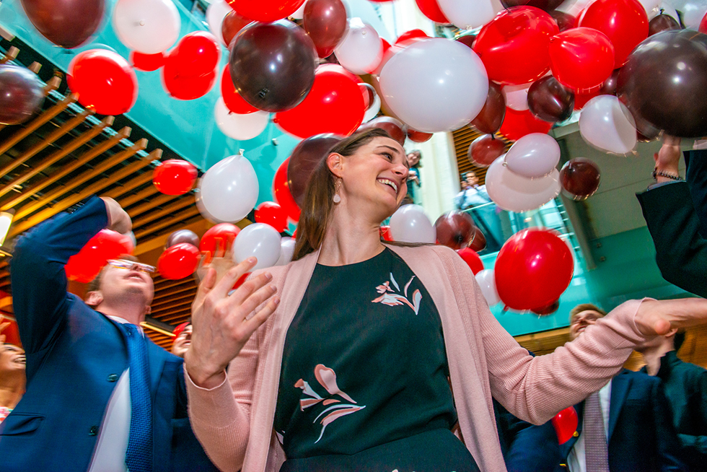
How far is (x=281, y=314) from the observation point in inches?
44.1

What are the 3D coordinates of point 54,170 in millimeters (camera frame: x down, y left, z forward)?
(-560, 2564, 4402)

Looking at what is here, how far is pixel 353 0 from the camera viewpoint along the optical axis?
438 cm

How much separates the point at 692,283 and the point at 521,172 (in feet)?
4.12

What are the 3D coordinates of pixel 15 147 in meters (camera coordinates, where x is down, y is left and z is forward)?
(-0.71, 2.71, 4.11)

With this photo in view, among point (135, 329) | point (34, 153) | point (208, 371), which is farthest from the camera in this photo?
point (34, 153)

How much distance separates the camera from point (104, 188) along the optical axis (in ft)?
15.4

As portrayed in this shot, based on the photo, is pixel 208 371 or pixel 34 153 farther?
pixel 34 153

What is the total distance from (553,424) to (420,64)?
151cm

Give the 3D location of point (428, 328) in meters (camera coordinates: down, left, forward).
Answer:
(0.19, -0.15, 1.04)

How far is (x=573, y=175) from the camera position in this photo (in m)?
2.77

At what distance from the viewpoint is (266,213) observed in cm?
329

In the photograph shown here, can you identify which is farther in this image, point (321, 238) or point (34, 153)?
point (34, 153)

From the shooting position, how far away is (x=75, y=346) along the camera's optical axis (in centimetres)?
161

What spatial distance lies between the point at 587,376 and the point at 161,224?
487 centimetres

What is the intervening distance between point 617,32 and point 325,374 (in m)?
1.89

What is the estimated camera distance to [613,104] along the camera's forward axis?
84.6 inches

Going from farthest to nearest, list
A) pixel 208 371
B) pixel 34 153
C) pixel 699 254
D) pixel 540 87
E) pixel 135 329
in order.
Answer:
pixel 34 153, pixel 540 87, pixel 135 329, pixel 699 254, pixel 208 371

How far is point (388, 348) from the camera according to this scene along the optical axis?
3.23 feet

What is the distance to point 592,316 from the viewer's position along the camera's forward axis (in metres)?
2.63

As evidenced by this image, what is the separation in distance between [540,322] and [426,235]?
11.6 feet

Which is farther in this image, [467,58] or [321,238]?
[467,58]

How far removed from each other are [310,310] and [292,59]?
1.17 meters
